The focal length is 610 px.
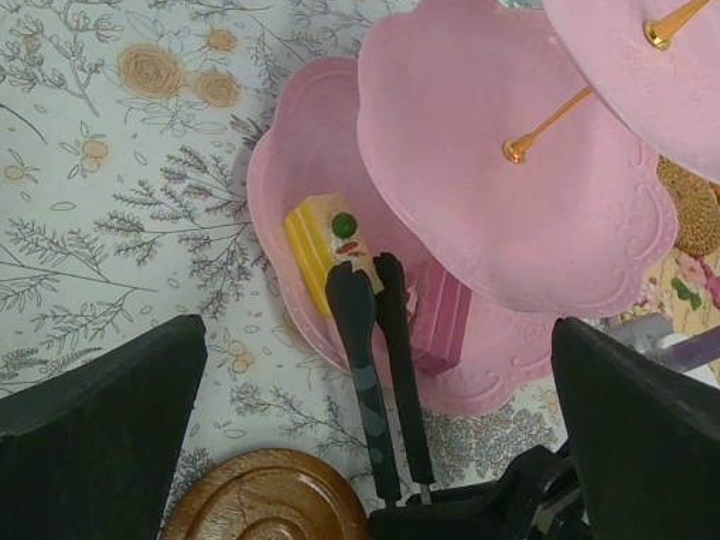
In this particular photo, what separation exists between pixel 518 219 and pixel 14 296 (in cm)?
25.6

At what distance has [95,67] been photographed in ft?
1.18

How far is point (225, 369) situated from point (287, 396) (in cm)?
3.8

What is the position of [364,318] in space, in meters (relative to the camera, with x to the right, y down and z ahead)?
(0.003, 0.025, 0.319)

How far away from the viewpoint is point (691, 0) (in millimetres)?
267

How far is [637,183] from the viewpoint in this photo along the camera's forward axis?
36.0cm

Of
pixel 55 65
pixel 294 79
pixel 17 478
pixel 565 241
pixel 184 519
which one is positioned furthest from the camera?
pixel 294 79

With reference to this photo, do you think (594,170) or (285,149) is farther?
(285,149)

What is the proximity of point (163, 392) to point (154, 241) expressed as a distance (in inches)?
9.16

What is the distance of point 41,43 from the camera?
35.2 cm

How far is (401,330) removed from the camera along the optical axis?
1.051 feet

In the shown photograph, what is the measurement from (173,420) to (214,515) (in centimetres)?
19.3

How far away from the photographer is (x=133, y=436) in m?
0.11

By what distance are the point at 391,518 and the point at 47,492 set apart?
242 mm

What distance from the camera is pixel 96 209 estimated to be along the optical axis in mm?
335

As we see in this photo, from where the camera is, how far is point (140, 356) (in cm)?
11.4

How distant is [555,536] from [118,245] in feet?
0.84

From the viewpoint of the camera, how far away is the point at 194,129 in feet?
1.23

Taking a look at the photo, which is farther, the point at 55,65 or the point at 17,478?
the point at 55,65

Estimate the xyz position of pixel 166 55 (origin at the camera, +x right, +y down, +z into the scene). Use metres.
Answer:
(-0.122, -0.135, 0.383)

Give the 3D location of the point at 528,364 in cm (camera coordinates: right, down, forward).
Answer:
(11.3, 6.3, 40.5)

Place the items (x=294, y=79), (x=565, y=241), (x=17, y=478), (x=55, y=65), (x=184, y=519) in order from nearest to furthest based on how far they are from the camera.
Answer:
1. (x=17, y=478)
2. (x=184, y=519)
3. (x=565, y=241)
4. (x=55, y=65)
5. (x=294, y=79)

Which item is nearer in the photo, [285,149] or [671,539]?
[671,539]
